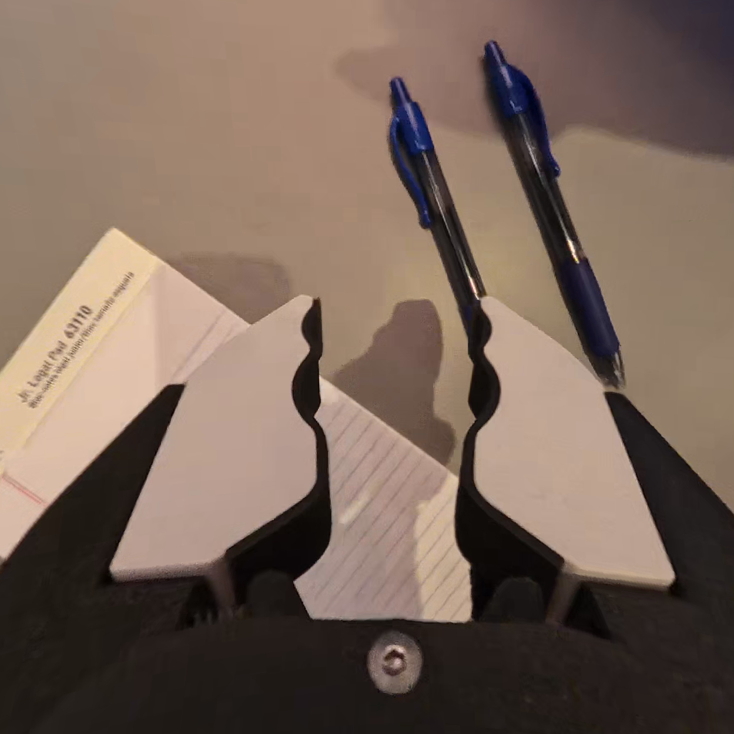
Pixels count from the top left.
the white lined notepad located at (80, 383) distance from lens = 19.0 cm
direct distance the white lined notepad located at (80, 383)–pixel (384, 332) = 11.7 cm
farthest of pixel (125, 199) and pixel (606, 566) = pixel (125, 199)
